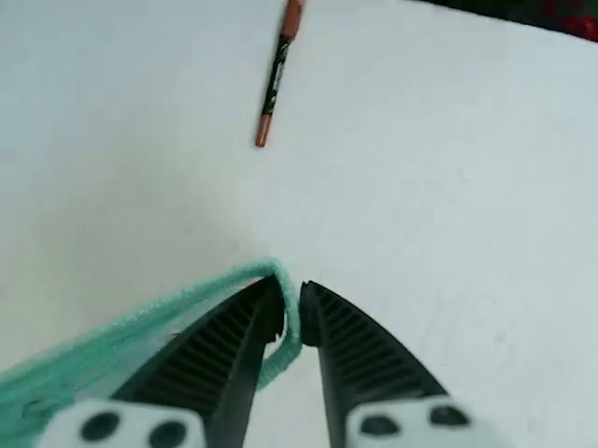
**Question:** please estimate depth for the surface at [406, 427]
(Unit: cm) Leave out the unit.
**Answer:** 7.5

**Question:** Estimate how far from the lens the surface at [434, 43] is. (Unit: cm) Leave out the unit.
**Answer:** 38.4

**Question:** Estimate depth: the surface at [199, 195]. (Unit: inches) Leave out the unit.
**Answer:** 13.8

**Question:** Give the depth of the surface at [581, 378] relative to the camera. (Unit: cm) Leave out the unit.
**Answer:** 32.0

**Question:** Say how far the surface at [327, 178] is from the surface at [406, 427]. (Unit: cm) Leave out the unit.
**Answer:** 28.8

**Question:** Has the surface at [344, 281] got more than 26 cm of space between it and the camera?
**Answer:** Yes

